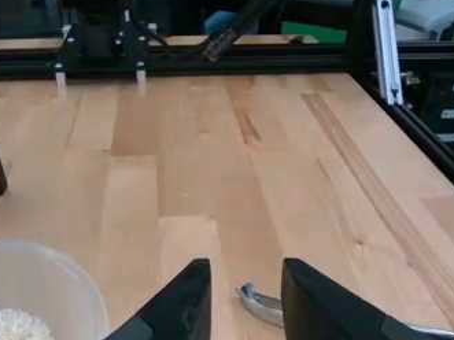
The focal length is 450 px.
1. is the gripper right of the bowl at (4, 274)
A. Yes B. No
A
2. From the tips of the fingers, how far forward along the approach axis is the bowl at (4, 274)?
A. 6.7 cm B. 31.3 cm C. 14.5 cm
C
